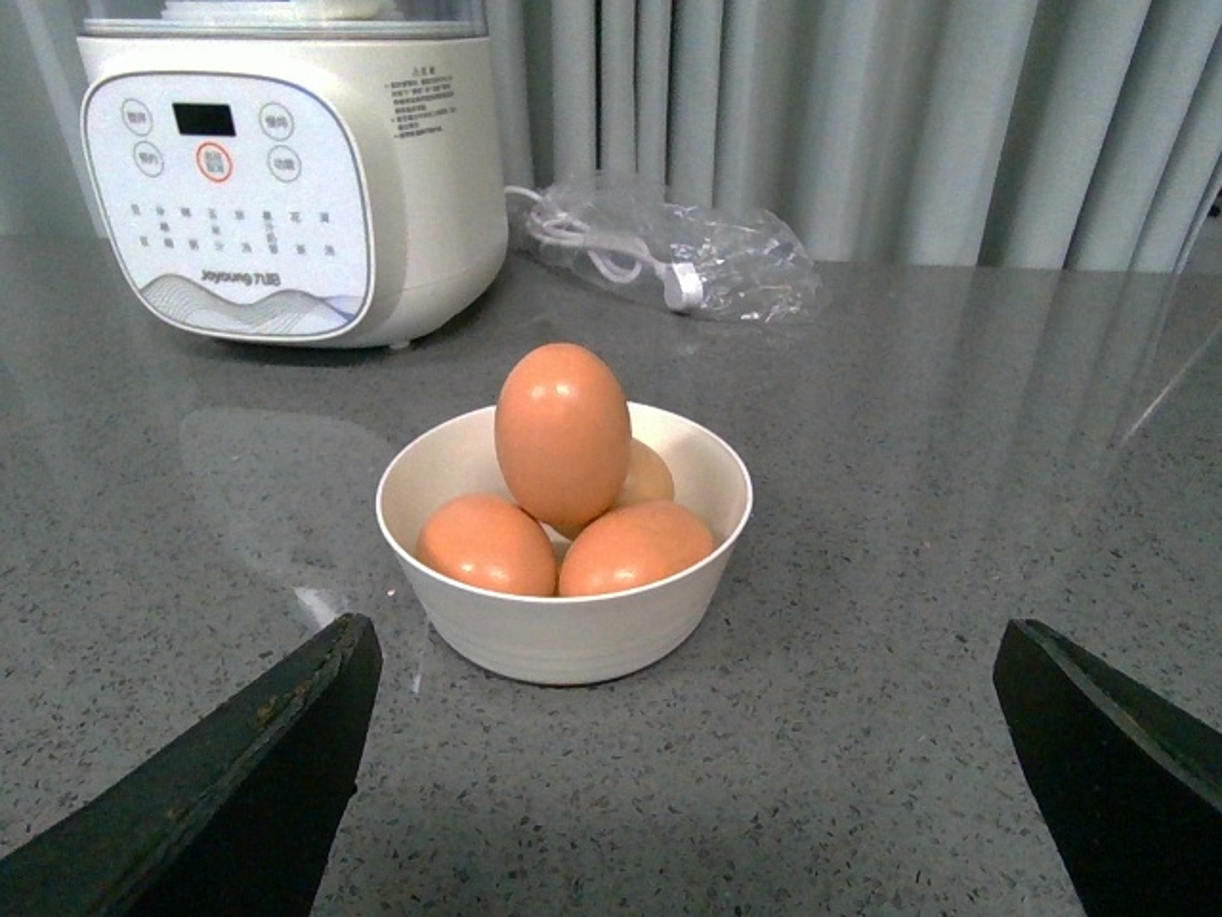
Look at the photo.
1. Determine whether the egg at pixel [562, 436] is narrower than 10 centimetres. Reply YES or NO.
YES
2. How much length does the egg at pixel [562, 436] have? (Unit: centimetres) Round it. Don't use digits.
six centimetres
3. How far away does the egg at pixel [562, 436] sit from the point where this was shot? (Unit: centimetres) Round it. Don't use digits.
twenty-two centimetres
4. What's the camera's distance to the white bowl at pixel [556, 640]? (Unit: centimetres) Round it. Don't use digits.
twenty-one centimetres
